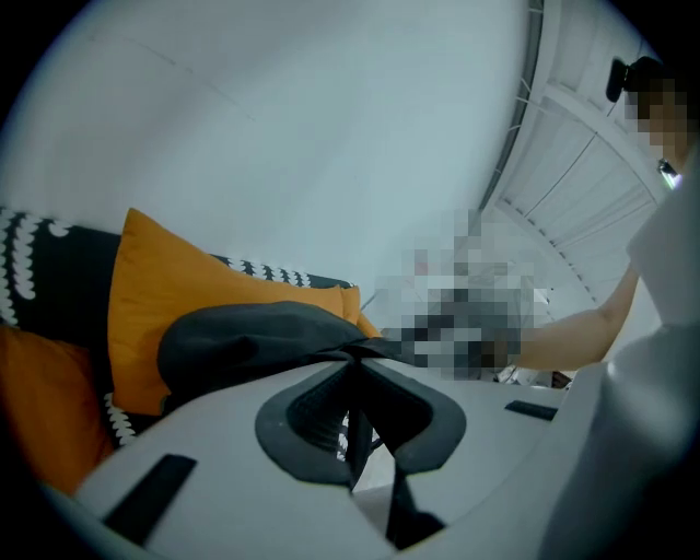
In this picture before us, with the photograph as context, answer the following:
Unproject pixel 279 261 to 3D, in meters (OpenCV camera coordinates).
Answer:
(-0.232, -0.051, 0.505)

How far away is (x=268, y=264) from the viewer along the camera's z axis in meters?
0.477

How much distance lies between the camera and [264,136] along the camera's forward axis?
230 mm

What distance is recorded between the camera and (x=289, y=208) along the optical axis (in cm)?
39.3

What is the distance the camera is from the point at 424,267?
57.89 inches

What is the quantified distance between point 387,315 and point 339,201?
4.009 feet

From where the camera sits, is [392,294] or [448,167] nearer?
[448,167]

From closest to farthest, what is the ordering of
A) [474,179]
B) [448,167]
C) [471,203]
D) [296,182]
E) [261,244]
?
[296,182], [261,244], [448,167], [474,179], [471,203]

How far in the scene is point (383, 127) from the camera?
36.1cm

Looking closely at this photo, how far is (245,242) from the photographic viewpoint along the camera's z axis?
1.218 feet

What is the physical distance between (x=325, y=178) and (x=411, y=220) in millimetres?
685

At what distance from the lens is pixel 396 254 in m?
1.155

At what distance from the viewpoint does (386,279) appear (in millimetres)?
1462

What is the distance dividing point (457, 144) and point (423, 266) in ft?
3.407

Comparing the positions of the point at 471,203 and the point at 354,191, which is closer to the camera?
the point at 354,191

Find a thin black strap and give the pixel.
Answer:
(354, 430)

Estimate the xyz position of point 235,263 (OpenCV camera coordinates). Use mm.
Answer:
(-296, -38, 371)

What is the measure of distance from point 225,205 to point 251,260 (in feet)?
0.588
